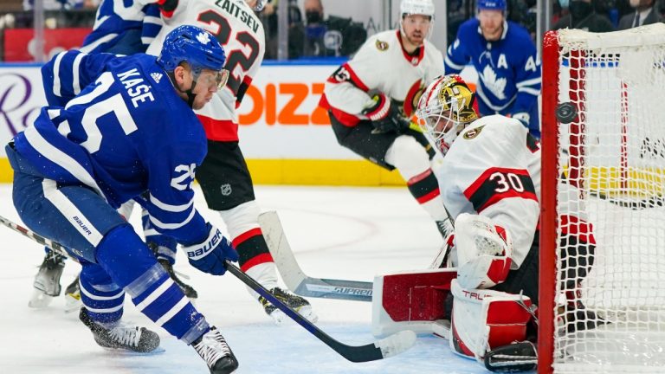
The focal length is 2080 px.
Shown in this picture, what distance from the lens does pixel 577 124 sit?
4.70 metres

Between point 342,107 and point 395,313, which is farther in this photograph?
point 342,107

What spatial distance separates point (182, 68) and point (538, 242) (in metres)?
1.03

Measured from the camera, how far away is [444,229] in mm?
8317

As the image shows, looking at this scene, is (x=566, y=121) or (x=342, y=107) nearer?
(x=566, y=121)

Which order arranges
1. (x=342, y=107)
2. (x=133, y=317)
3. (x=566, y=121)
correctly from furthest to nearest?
(x=342, y=107) → (x=133, y=317) → (x=566, y=121)

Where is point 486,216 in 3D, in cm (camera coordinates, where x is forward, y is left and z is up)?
(499, -37, -7)

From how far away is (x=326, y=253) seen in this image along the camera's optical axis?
8505 mm

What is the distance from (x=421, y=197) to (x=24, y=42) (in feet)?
19.7

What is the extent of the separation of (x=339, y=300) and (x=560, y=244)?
70.1 inches

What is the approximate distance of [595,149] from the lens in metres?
6.58

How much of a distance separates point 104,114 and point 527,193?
40.5 inches

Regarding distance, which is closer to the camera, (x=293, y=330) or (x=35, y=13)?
(x=293, y=330)

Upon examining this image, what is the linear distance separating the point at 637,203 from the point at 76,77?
1833 mm

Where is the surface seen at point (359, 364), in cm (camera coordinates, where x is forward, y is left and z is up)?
(504, -7, -43)

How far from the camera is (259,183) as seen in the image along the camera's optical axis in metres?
13.3

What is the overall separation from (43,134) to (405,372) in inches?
40.1

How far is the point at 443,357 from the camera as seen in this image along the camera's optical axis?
518 cm

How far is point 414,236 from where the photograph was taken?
9.46 metres

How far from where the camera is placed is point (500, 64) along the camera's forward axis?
10.7 meters

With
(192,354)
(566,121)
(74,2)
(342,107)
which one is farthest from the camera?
(74,2)

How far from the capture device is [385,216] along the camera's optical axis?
1074cm

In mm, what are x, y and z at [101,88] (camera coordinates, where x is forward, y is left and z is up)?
(4908, 544, 232)
